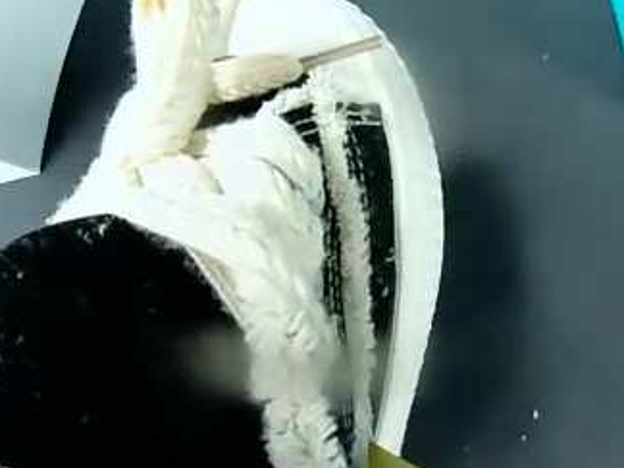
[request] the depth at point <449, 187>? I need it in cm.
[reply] 19.0 cm.
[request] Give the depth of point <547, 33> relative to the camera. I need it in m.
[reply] 0.192 m.
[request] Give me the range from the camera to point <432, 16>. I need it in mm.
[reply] 204 mm.
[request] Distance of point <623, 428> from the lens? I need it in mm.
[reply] 156 mm.
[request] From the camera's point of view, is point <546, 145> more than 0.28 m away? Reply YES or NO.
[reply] NO.
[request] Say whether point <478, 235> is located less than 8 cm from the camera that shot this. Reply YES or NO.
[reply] NO.
